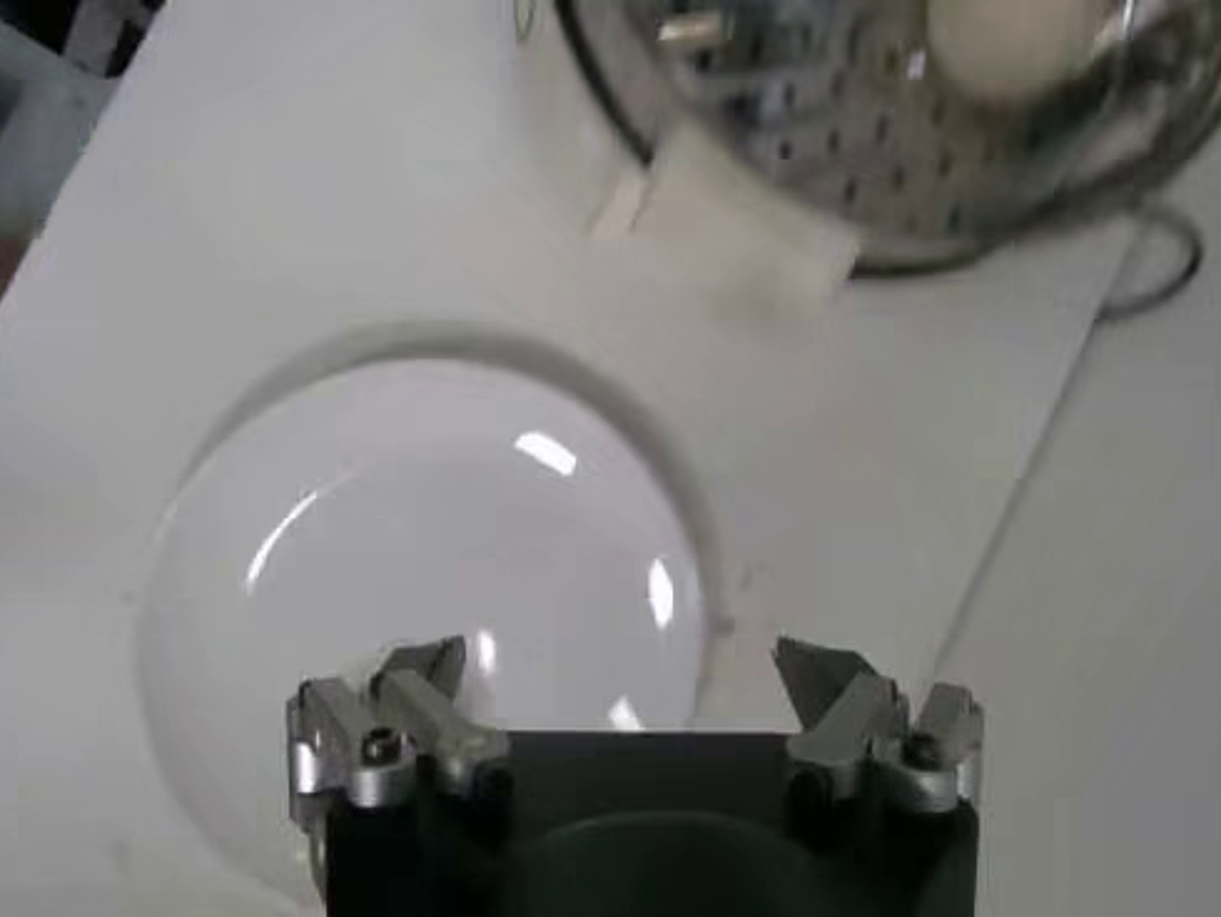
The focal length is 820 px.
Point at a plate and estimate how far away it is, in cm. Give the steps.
Position in the image: (414, 574)
Edge pixels: (141, 670), (669, 497)
Span in the image = √((669 − 141)² + (670 − 497)²) = 556 px
Real span ≈ 29.8 cm
Distance from the camera = focal length × real span ÷ span in the image = 820 × 29.8 ÷ 556 = 43.9 cm
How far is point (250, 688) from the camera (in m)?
0.446
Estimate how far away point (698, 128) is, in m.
0.282
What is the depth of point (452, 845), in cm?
13.3
